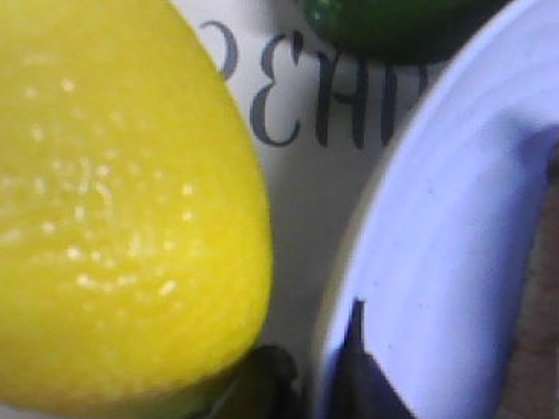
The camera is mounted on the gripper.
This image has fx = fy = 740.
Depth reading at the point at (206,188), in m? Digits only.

0.107

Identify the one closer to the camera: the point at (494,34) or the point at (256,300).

point at (256,300)

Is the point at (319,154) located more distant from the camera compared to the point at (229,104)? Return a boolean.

True

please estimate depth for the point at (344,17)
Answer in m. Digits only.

0.169

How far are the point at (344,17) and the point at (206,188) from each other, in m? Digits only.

0.078

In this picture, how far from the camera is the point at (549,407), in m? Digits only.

0.163

